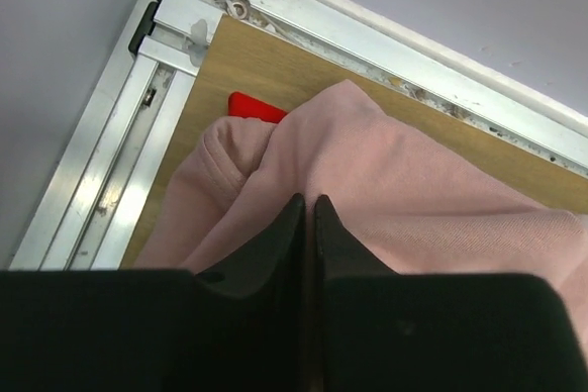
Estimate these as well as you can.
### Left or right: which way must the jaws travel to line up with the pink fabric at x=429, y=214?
To line up with the pink fabric at x=429, y=214, the gripper must shift right.

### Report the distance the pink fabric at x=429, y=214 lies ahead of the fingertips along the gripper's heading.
The forward offset of the pink fabric at x=429, y=214 from the gripper's fingertips along the approach axis is 0.9 cm.

